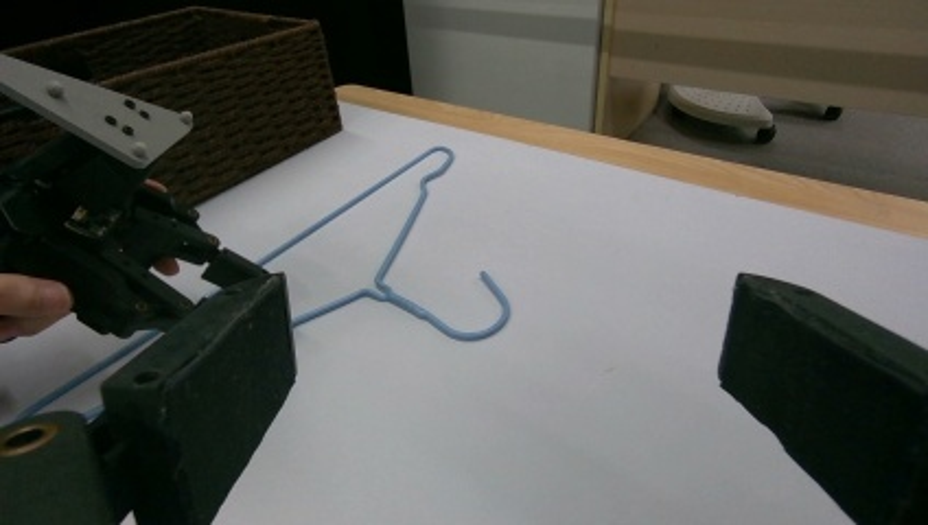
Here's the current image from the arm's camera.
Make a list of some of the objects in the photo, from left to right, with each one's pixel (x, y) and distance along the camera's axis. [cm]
brown wicker basket: [259, 90], 46.3 cm
office chair base: [729, 110], 161.9 cm

